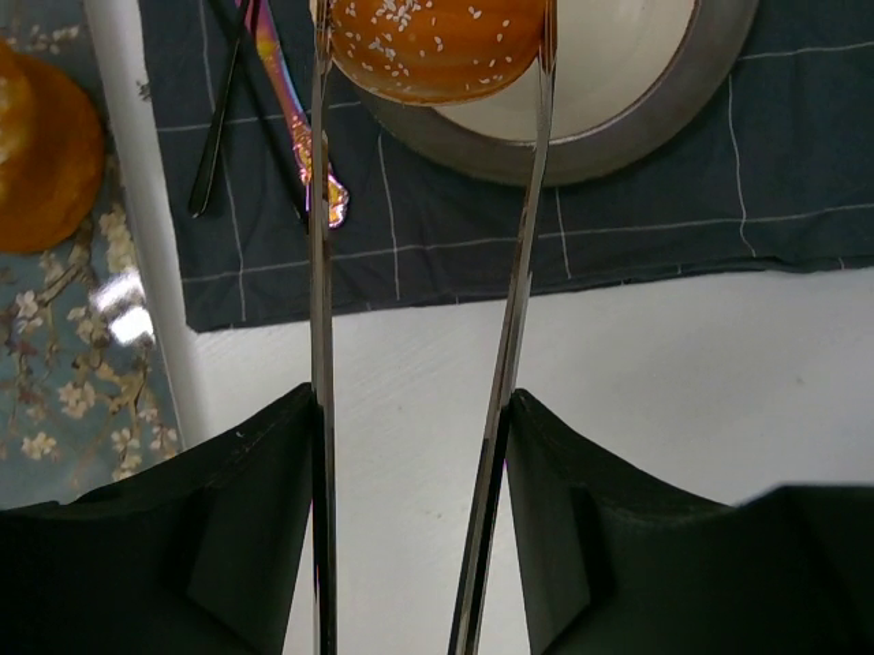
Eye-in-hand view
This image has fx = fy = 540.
<question>Assuming the lens faces north, is the spoon at (294,123) west or east of the bread at (434,47)?</question>
<answer>west</answer>
<question>If the spoon at (294,123) started tipping sideways toward the bread at (434,47), which side of the spoon at (294,123), left or right as the camera sees it, would need a brace?</question>
<answer>right</answer>
<question>Which statement about distance from the camera is true: the spoon at (294,123) is nearer or the bread at (434,47) is nearer?</question>
<answer>the bread is nearer</answer>
